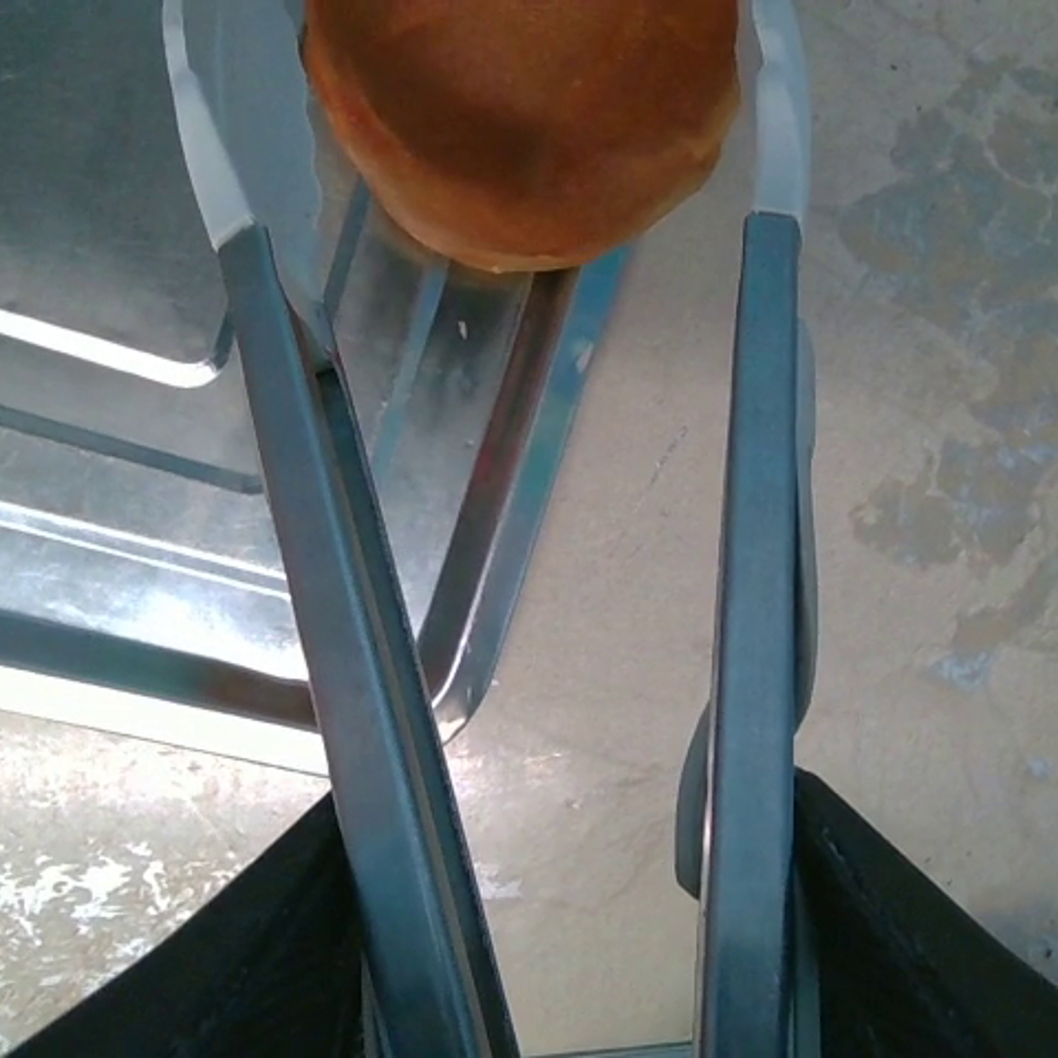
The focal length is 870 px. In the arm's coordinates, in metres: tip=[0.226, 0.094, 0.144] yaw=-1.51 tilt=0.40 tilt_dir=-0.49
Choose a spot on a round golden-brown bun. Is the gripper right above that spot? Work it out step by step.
Round golden-brown bun: at (521, 111)
Where the gripper would land: (467, 579)
Gap right in the image ≈ 0.008 m
Gap up in the image ≈ 0.101 m
Image right, in the arm's axes = (cos(yaw), sin(yaw)) = (cos(-1.51), sin(-1.51)) = (0.061, -0.998)
Image up, in the arm's axes = (-sin(yaw), cos(yaw)) = (0.998, 0.061)
Move = gap right × image right + gap up × image up = 0.008 × (0.061, -0.998) + 0.101 × (0.998, 0.061) = (0.101, -0.002) m
Target = tip + move = (0.226, 0.094) + (0.101, -0.002) = (0.327, 0.092) m
Distance to move = √(0.101² + (-0.002)²) = 0.101 m
Lined up (within 0.02 m)? 0.101 ≥ 0.02, so no
